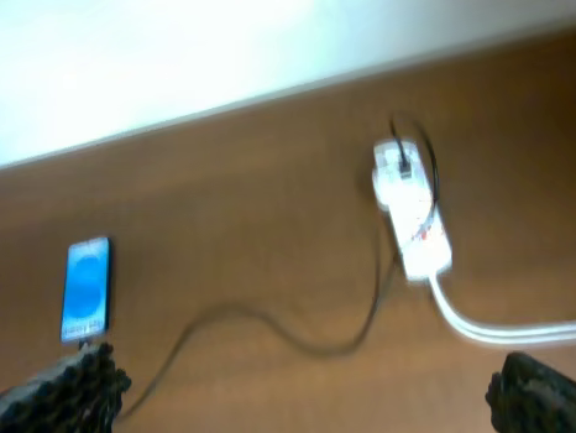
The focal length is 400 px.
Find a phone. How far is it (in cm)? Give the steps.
Position in the image: (87, 285)
Opposite edges: (83, 338), (88, 240)
Apparent span = sqrt((88 - 83)**2 + (338 - 240)**2) = 98 px
Actual span ~ 16.2 cm
Distance = focal length * actual span / apparent span = 400 * 16.2 / 98 = 66.1 cm
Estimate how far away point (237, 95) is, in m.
0.732
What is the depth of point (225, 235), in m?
0.637
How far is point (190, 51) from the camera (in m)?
0.638
